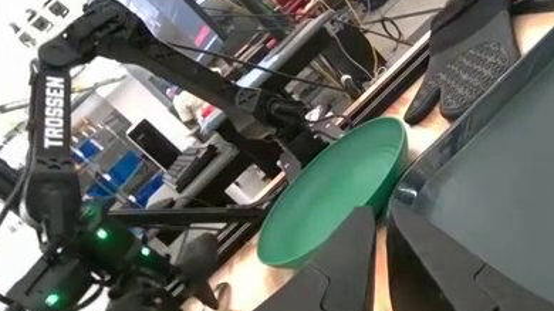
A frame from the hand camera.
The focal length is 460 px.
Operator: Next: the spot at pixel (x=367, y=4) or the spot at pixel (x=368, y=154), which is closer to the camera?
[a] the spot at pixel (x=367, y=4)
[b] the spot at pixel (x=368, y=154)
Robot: b
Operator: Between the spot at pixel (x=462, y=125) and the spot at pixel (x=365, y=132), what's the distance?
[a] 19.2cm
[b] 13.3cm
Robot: a
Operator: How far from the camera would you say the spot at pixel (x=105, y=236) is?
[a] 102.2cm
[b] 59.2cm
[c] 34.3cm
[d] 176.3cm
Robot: b
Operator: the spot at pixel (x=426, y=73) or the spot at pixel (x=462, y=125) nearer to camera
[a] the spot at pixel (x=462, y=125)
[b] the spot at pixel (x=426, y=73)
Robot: a
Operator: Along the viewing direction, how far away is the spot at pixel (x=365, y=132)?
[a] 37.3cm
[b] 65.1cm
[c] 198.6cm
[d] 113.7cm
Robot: b
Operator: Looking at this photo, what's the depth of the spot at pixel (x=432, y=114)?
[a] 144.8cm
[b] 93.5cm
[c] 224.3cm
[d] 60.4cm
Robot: d
